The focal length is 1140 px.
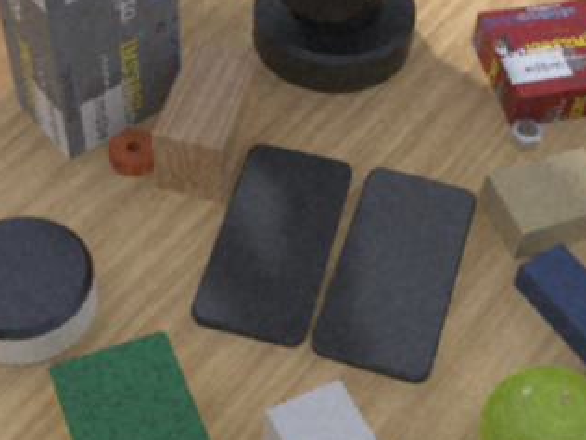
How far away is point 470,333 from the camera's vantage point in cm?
66.2

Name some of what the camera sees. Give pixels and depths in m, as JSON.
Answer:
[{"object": "nut", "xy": [525, 129], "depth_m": 0.756}, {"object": "block", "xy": [204, 121], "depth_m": 0.684}, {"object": "box", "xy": [549, 203], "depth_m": 0.688}]

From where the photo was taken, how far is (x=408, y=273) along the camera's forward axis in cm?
67.5

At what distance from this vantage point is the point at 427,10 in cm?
82.9

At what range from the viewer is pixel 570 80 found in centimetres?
75.1

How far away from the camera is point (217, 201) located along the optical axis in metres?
0.711

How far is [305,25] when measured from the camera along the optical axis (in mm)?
760

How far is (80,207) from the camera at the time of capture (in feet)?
2.307
